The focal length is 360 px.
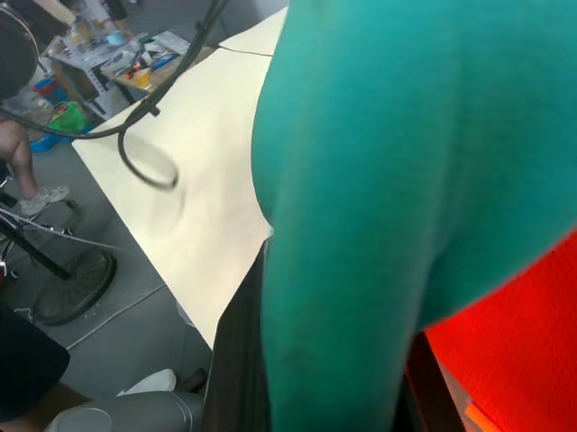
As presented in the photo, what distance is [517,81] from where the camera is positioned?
0.06m

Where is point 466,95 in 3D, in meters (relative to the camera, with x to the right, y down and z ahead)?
(0.029, -0.019, 0.055)

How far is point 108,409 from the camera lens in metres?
0.41

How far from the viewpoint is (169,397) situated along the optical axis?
1.476 ft

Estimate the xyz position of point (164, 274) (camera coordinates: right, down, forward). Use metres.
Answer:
(-0.116, 0.057, 0.348)

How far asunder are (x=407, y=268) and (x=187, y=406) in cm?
48.5

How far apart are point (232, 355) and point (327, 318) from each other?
1.8cm

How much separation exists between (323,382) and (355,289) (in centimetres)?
1.6

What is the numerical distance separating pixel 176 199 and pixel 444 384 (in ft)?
1.35

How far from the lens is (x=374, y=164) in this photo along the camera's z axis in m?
0.06

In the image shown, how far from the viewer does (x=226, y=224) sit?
1.224 feet

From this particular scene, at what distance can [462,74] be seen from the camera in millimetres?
55

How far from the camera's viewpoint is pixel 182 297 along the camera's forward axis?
322 millimetres

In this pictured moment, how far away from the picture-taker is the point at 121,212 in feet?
1.50

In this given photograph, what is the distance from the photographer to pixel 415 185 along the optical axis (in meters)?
0.06

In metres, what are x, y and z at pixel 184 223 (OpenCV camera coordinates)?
(-0.110, 0.009, 0.397)

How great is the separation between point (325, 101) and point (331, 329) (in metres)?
0.04

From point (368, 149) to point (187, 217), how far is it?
0.37 m
